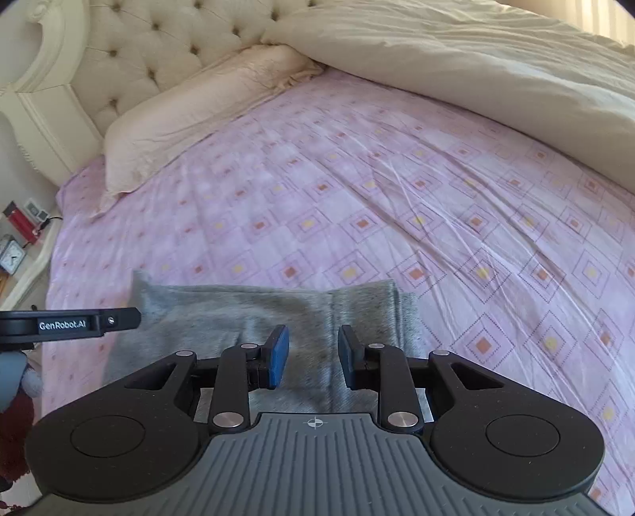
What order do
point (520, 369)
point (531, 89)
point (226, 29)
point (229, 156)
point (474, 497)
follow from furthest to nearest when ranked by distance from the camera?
point (226, 29) > point (229, 156) > point (531, 89) > point (520, 369) > point (474, 497)

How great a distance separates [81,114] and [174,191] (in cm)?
72.9

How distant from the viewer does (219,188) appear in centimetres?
42.1

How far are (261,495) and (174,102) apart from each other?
2.560 feet

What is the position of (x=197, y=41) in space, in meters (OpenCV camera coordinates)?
(-0.397, -0.770, 0.731)

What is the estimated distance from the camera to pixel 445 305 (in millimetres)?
217

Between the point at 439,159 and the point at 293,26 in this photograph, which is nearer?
the point at 439,159

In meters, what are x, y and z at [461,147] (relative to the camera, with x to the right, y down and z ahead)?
(0.190, -0.156, 0.328)

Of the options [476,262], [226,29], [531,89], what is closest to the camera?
[476,262]

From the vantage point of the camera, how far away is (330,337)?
0.550 ft

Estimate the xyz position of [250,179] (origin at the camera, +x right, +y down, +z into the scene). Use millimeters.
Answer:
(-92, -127, 407)

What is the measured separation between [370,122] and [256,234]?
25.9 cm

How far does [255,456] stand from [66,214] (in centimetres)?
102.4

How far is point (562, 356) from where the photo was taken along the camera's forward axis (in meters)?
0.157

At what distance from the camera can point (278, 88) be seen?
645 mm

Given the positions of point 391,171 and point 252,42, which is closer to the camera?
point 391,171

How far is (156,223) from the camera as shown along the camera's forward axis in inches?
16.80

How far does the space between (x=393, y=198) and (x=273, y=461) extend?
0.296 m

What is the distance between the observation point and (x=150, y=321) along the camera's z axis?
0.251 meters

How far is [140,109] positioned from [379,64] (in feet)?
2.092

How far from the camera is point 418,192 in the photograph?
30.0cm

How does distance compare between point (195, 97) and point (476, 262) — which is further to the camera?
point (195, 97)

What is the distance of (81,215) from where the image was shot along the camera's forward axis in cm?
61.9
